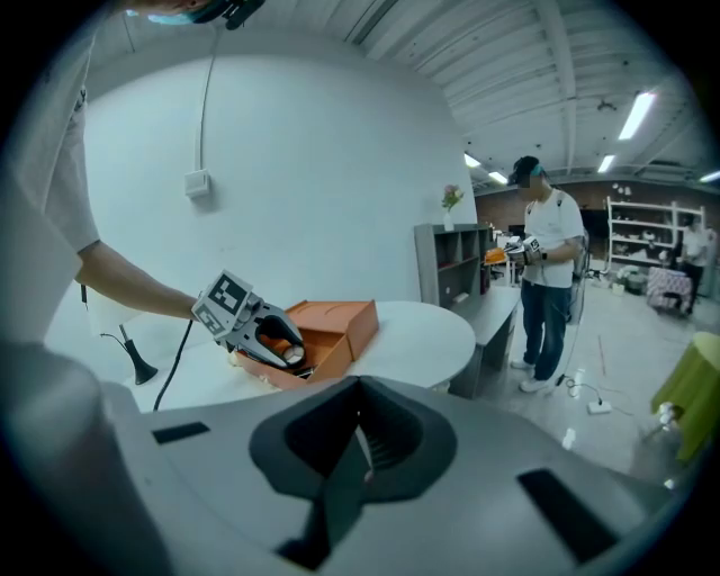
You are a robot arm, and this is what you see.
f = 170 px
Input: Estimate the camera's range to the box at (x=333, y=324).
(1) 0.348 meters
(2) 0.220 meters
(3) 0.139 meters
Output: 1
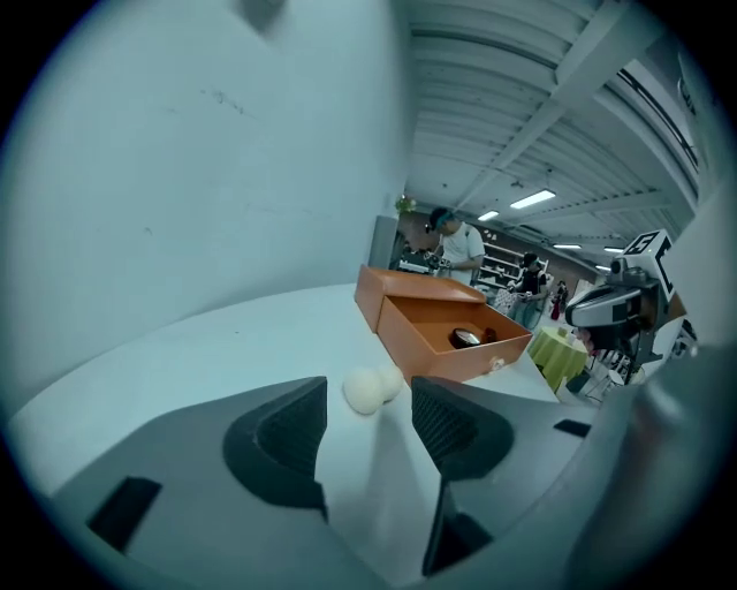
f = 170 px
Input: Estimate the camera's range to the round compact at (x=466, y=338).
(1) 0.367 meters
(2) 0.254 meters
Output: 2
